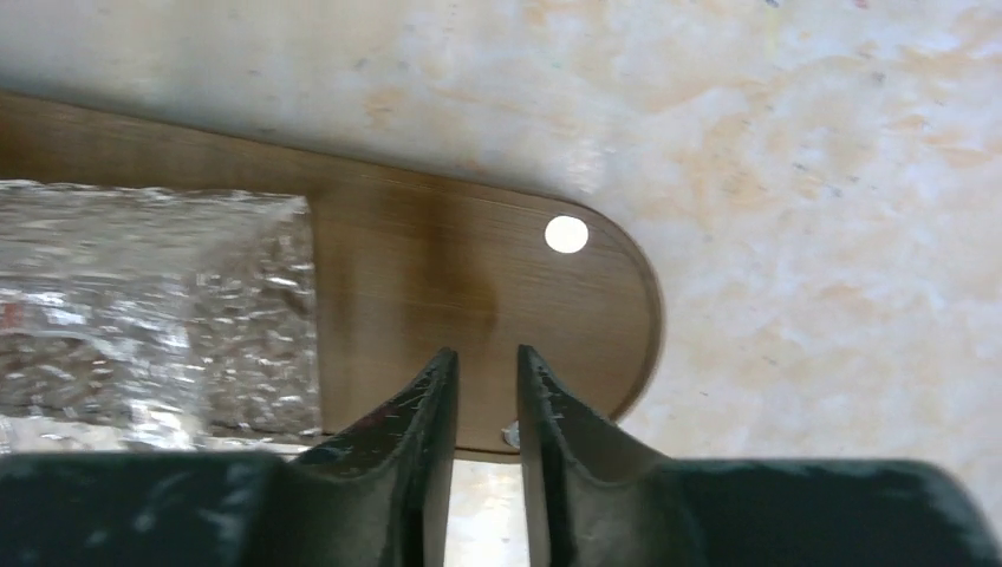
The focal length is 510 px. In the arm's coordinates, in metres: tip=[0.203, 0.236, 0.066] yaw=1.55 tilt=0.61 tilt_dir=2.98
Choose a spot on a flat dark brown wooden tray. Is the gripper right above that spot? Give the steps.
Flat dark brown wooden tray: pixel (473, 273)
Going straight down, the gripper lands at: (481, 326)
Offset right in the picture ≈ -0.002 m
Offset up in the picture ≈ 0.019 m
Picture right, in the arm's axes = (cos(yaw), sin(yaw)) = (cos(1.55), sin(1.55)) = (0.021, 1.000)
Picture up, in the arm's axes = (-sin(yaw), cos(yaw)) = (-1.000, 0.021)
Move = offset right × picture right + offset up × picture up = -0.002 × (0.021, 1.000) + 0.019 × (-1.000, 0.021) = (-0.019, -0.002) m
Target = tip + move = (0.203, 0.236) + (-0.019, -0.002) = (0.184, 0.234) m
Length of the move = √((-0.019)² + (-0.002)²) = 0.019 m
Lined up (within 0.02 m)? 0.019 < 0.02, so yes
